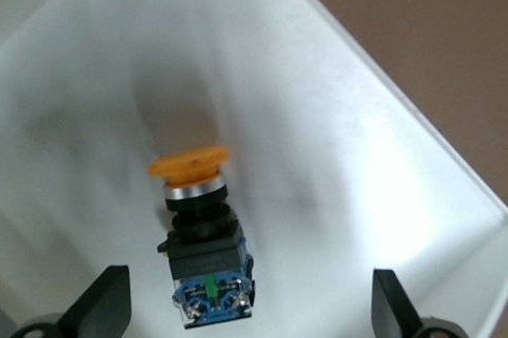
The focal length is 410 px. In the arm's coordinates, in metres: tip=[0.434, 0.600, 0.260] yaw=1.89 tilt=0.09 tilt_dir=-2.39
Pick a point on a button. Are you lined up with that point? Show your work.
Button: pixel (200, 235)
Spot straight below the gripper: (263, 243)
Error right in the image: about -0.025 m
Error up in the image: about 0.013 m
Image right, in the arm's axes = (cos(yaw), sin(yaw)) = (cos(1.89), sin(1.89)) = (-0.314, 0.949)
Image up, in the arm's axes = (-sin(yaw), cos(yaw)) = (-0.949, -0.314)
Move = error right * image right + error up * image up = -0.025 * (-0.314, 0.949) + 0.013 * (-0.949, -0.314) = (-0.004, -0.028) m
Target = tip + move = (0.434, 0.600) + (-0.004, -0.028) = (0.430, 0.572) m
Distance to move = sqrt((-0.004)^2 + (-0.028)^2) = 0.028 m
Lined up (within 0.02 m)? 0.028 >= 0.02, so no
